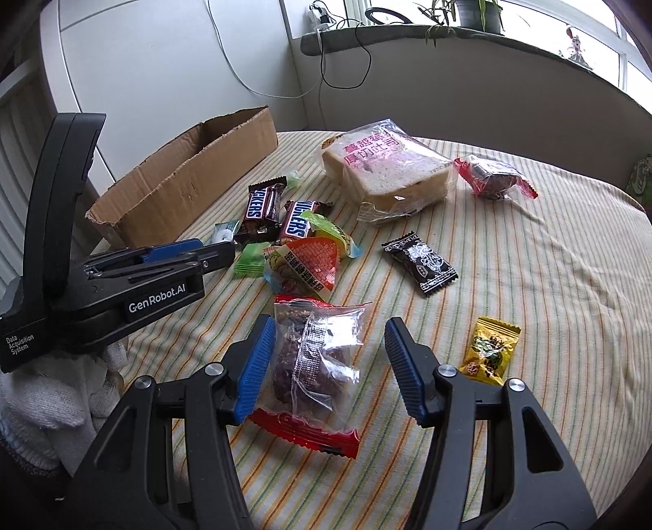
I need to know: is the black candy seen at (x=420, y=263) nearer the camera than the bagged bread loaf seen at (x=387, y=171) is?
yes
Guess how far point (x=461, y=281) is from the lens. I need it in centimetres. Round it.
14 cm
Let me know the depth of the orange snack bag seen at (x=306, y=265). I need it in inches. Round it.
6 in
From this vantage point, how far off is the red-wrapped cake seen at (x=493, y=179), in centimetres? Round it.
16 cm
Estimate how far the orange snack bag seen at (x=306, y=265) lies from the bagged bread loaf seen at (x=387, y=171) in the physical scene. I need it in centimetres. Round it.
10 cm
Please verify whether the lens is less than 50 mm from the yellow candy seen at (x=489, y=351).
no
